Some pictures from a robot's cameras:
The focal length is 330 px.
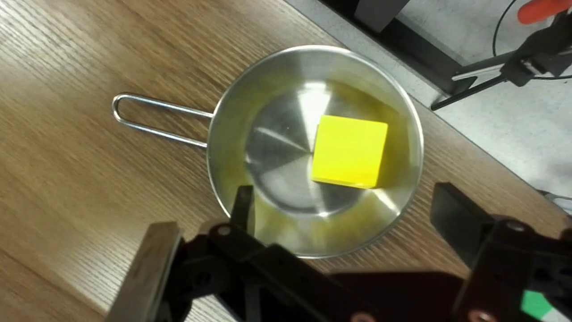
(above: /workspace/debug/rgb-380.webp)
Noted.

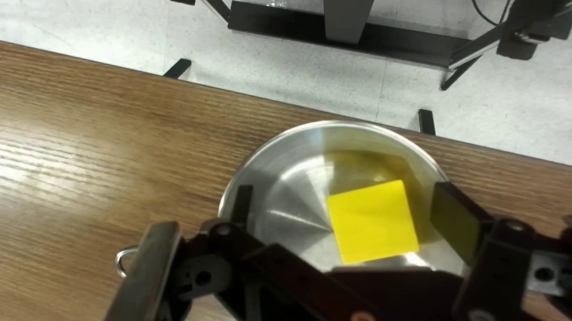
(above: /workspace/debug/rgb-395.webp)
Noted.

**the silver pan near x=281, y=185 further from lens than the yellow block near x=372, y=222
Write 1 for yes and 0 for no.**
1

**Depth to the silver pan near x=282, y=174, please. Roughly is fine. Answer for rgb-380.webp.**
0.23 m

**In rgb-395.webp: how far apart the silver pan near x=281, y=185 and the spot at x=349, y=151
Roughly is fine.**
0.05 m

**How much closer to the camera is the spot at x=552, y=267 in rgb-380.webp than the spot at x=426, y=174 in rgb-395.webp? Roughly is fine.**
0.06 m

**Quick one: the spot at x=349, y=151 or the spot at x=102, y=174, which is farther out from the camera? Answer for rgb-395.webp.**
the spot at x=102, y=174

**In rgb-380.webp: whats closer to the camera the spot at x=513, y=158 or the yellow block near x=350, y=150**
the yellow block near x=350, y=150

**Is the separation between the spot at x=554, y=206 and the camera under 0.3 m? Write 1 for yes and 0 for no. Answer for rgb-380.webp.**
1

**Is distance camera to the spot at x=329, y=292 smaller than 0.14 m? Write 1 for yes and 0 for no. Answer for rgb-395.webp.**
1

